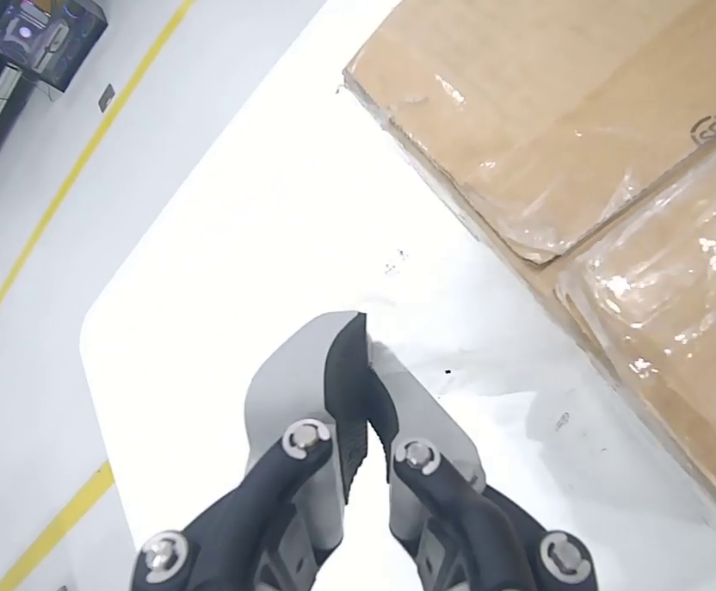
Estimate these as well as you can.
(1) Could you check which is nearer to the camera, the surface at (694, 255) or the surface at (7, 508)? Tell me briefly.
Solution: The surface at (694, 255) is closer to the camera.
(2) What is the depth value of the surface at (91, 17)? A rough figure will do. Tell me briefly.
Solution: I'd say 2.3 m.
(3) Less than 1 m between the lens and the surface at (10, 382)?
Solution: No
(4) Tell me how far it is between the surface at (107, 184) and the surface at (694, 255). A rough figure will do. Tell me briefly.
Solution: I'd say 2.2 m.
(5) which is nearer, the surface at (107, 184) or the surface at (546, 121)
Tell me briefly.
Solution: The surface at (546, 121) is closer.
